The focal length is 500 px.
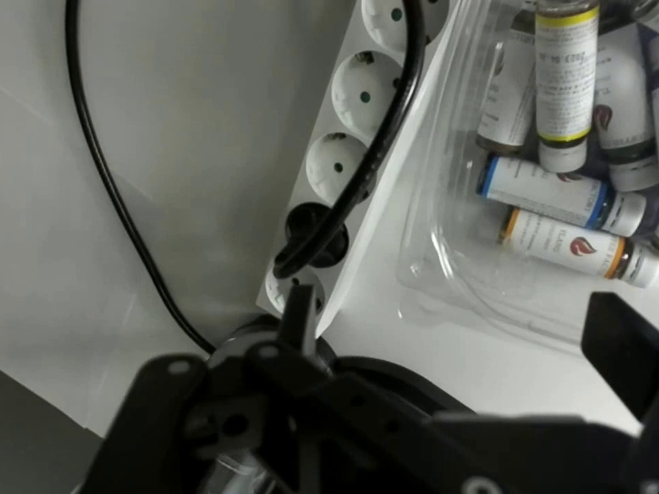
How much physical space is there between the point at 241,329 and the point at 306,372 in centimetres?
29.1

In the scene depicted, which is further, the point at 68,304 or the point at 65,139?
the point at 68,304

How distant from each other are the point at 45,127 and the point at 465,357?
1.172ft

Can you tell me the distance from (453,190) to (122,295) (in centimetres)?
29.7

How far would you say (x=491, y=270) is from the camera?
0.301 m

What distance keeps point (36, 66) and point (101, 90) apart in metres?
0.060

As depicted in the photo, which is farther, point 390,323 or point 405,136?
point 390,323

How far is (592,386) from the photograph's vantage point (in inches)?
11.95

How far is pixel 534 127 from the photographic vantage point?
26.4cm

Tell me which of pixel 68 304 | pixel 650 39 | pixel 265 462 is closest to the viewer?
pixel 265 462

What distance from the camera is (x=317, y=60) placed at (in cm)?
29.4

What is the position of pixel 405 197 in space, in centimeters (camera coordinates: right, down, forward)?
(4.7, -3.0, 30.7)

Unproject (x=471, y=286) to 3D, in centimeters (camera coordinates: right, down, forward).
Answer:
(8.9, 2.5, 31.1)

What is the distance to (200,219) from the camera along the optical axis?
14.72 inches

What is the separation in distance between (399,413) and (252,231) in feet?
0.923

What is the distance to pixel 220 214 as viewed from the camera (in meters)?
0.365

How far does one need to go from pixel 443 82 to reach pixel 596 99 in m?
0.077

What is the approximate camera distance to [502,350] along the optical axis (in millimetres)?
318

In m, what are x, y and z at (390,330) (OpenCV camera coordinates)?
(0.043, 0.058, 0.348)

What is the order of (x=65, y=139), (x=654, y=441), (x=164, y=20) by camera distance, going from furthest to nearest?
(x=65, y=139) > (x=164, y=20) > (x=654, y=441)

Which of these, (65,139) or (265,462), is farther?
(65,139)

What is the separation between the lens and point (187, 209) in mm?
376

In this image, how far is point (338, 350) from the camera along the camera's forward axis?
0.373m
